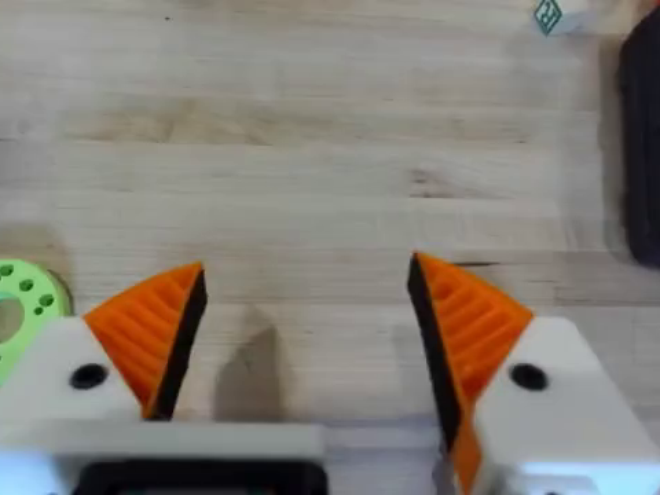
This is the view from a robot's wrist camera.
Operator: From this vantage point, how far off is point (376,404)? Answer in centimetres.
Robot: 37.0 cm.
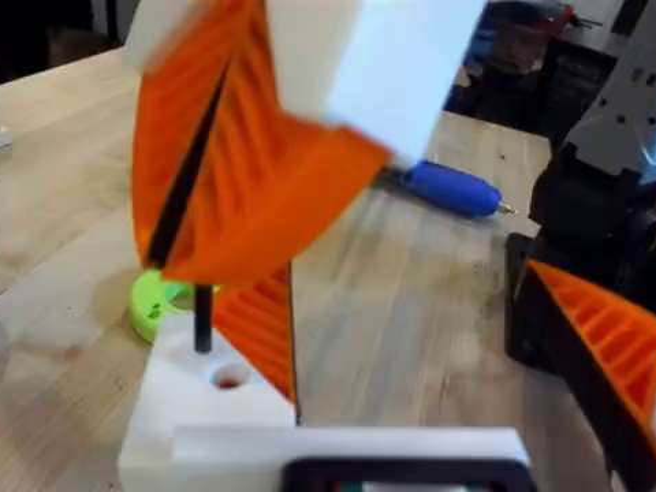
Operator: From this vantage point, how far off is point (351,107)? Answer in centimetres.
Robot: 10.1 cm.
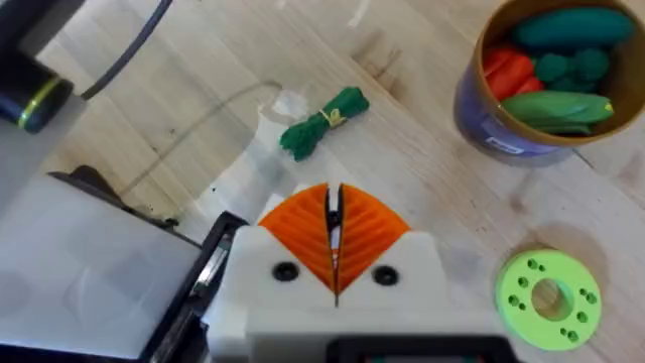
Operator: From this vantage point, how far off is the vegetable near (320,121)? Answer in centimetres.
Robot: 37.8 cm.
